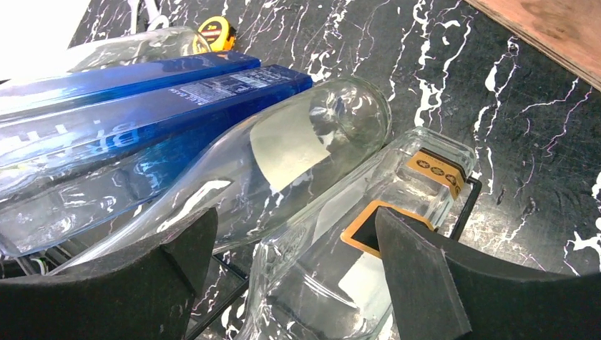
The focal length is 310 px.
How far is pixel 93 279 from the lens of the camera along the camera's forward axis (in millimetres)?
62

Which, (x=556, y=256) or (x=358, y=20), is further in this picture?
(x=358, y=20)

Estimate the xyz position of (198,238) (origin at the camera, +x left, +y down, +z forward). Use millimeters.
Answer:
(40, 27, 121)

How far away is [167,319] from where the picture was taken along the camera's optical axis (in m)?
0.093

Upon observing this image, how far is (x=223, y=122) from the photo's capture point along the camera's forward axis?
254mm

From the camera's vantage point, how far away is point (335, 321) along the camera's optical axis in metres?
0.135

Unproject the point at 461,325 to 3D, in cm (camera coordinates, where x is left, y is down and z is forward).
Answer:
(-3.8, 3.6, 7.2)

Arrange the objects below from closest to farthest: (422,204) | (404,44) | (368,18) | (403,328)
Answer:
(403,328), (422,204), (404,44), (368,18)

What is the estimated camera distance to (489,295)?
0.061 meters

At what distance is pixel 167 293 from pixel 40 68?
35.2 cm

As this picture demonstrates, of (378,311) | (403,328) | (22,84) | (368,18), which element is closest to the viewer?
(403,328)

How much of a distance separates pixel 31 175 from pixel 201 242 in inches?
4.67

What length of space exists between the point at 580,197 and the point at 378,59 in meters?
0.225

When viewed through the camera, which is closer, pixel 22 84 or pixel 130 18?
pixel 22 84

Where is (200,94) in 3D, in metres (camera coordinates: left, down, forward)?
(0.081, -0.062, 0.253)

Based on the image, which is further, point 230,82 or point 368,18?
point 368,18

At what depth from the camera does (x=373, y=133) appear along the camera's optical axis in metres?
0.272

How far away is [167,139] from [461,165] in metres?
0.213

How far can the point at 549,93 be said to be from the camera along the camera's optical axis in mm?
274

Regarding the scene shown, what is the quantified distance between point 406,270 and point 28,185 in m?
0.197

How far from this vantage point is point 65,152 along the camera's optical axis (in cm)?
17.8

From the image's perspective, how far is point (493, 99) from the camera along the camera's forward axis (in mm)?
291

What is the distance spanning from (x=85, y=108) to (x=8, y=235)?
90mm
